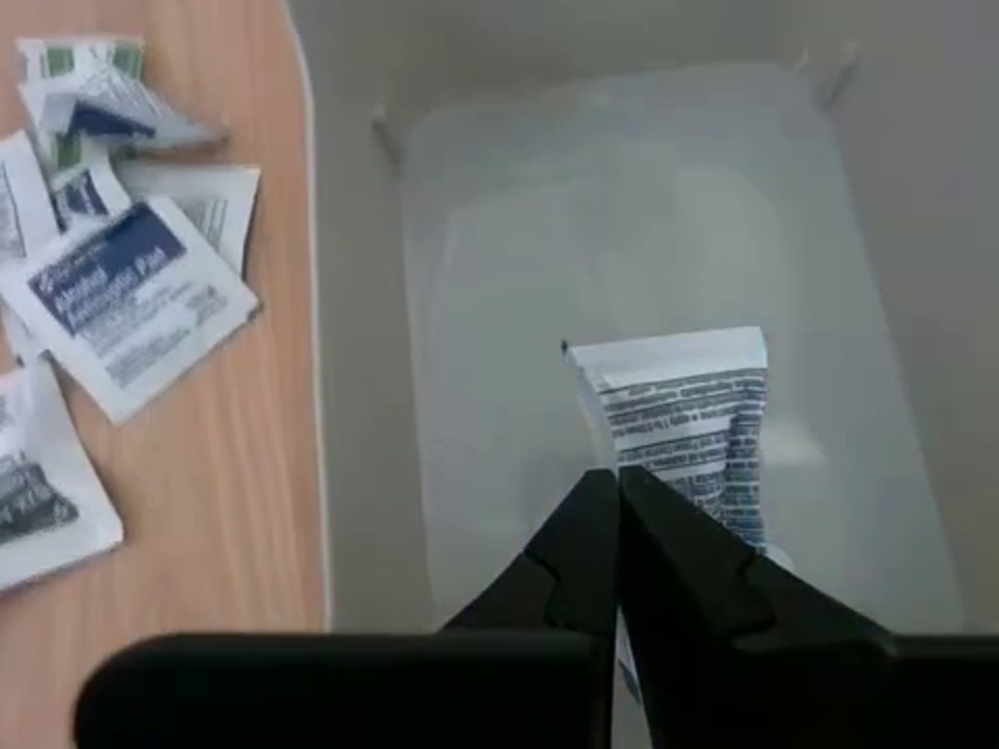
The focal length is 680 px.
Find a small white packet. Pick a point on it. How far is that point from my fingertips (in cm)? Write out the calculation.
Where the fingertips would meet: at (614, 494), depth ≈ 10.9 cm
Small white packet: at (96, 105), depth ≈ 18.8 cm
Ahead = object depth − fingertip depth = 18.8 − 10.9 = 7.9 cm
Right of the fingertips ≈ -13.8 cm
Down from the fingertips ≈ -9.6 cm
Straight-line distance = √(ahead² + right² + down²) = √(7.9² + (-13.8)² + (-9.6)²) = 18.6 cm
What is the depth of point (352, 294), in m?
0.145
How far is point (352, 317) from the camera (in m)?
0.143
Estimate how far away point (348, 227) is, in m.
0.149
